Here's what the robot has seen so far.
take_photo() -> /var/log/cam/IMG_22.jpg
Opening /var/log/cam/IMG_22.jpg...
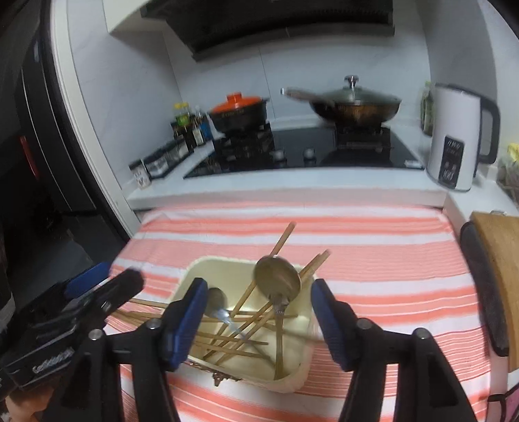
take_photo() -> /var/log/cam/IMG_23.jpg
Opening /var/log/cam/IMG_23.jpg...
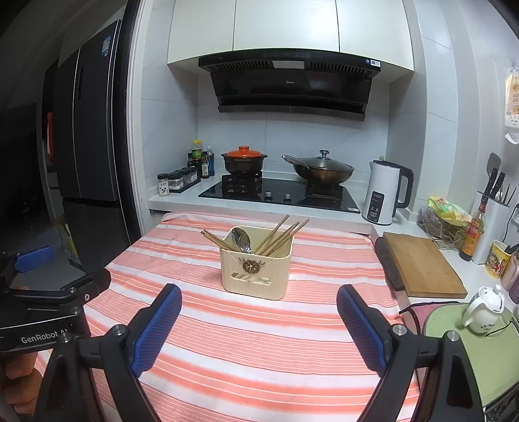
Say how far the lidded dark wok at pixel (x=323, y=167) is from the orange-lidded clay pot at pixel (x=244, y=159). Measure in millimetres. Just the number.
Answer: 387
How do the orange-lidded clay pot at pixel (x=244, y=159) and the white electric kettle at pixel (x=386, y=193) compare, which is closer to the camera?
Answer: white electric kettle
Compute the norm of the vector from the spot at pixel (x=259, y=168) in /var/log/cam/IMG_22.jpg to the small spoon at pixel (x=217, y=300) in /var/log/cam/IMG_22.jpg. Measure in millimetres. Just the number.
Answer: 440
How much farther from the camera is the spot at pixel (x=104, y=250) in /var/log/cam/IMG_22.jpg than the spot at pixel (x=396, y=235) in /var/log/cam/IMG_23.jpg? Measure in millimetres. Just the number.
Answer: 364
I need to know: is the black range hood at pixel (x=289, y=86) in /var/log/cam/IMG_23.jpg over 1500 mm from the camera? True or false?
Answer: false
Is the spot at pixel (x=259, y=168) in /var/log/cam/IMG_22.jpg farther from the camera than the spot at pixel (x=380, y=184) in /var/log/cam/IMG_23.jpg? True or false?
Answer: false
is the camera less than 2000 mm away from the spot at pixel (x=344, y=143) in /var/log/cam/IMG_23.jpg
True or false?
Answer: true
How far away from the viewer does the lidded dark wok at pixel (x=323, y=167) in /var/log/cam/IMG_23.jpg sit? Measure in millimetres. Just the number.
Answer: 898
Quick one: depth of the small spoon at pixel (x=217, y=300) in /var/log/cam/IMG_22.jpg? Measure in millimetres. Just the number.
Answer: 231
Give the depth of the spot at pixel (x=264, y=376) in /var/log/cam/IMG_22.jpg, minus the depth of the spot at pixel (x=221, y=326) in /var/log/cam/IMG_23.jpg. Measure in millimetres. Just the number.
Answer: -170
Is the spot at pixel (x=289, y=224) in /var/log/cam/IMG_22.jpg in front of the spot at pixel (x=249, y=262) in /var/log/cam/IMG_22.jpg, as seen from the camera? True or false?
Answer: false
